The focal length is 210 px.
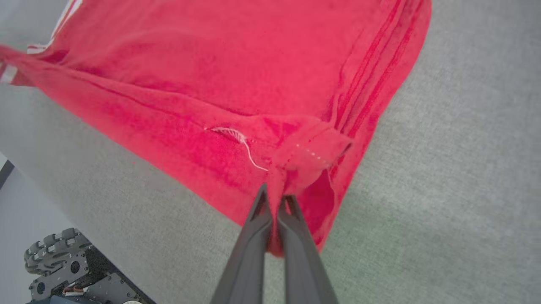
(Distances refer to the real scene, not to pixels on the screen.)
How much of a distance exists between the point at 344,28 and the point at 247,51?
0.083 metres

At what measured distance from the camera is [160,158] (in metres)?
0.181

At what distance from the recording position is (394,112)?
0.153 meters

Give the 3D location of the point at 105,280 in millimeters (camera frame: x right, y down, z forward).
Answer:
(-380, 298, 467)

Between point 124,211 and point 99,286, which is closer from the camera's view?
point 124,211

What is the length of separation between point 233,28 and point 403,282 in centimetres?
24.0

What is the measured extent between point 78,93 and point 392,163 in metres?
0.303

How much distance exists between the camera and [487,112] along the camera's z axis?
143 mm

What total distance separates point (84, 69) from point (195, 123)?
160 millimetres

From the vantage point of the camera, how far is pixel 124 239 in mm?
187

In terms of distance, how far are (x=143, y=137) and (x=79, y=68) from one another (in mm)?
130

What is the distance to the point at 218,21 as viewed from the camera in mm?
198

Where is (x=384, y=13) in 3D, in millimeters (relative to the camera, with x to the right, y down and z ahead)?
(94, -113, 166)

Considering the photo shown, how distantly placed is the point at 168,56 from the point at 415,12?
0.224 m

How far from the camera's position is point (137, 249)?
0.182 m

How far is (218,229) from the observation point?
0.543ft

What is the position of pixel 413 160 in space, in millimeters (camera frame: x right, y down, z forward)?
(100, 6, 144)

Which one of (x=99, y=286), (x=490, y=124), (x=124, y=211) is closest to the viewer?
(x=490, y=124)

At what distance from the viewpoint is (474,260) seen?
12.5 cm

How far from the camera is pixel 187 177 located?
0.171m

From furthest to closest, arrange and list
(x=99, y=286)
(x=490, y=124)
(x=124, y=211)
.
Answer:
(x=99, y=286), (x=124, y=211), (x=490, y=124)

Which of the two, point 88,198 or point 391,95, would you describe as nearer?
point 391,95
